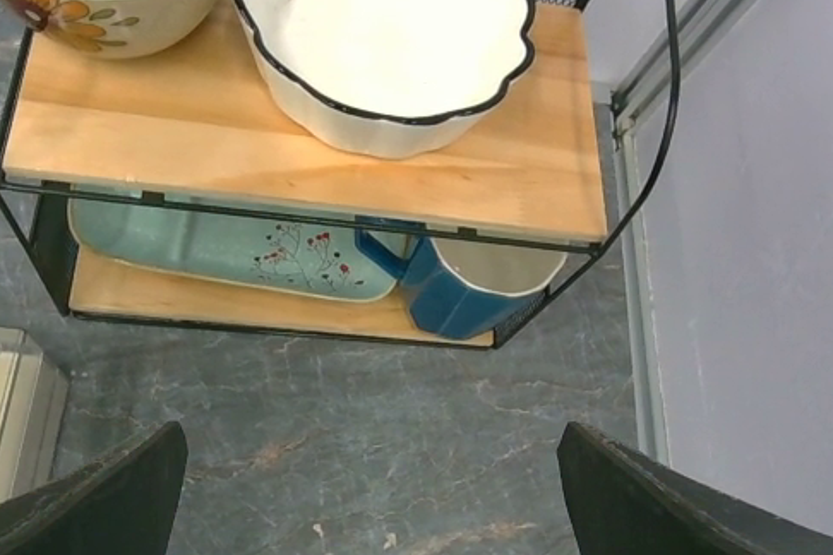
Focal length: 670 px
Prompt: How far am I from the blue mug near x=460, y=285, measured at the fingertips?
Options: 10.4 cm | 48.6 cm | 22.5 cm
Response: 22.5 cm

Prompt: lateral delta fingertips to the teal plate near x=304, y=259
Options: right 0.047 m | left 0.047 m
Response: left 0.047 m

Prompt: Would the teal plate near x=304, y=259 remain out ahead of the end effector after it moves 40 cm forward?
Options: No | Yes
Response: No

